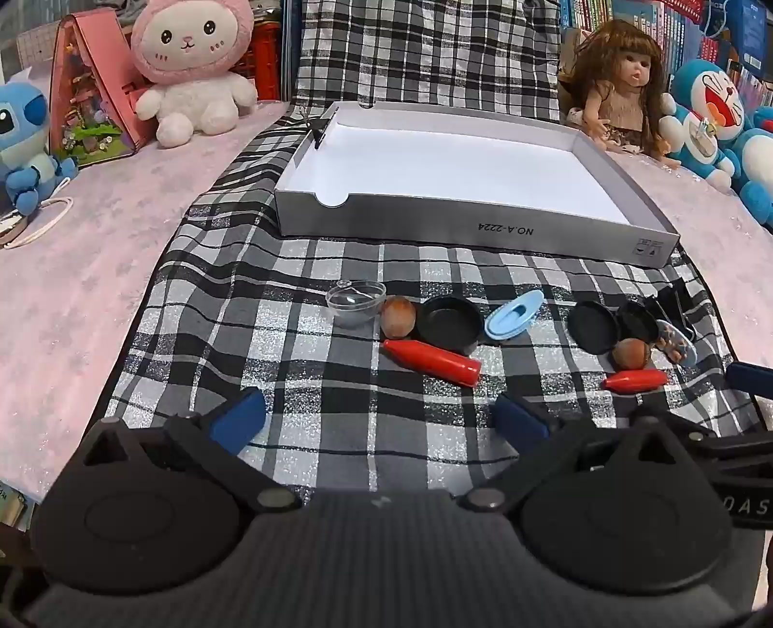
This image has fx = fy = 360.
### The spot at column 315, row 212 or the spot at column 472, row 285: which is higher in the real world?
the spot at column 315, row 212

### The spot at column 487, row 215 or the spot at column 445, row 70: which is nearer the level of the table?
the spot at column 487, row 215

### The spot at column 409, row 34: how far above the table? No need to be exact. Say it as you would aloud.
eleven centimetres

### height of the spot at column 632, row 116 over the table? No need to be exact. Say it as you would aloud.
six centimetres

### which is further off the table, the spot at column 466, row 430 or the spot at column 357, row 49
the spot at column 357, row 49

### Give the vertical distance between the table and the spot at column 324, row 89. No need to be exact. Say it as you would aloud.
three centimetres

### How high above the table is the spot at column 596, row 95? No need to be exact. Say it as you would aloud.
seven centimetres

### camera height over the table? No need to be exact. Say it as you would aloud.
fourteen centimetres

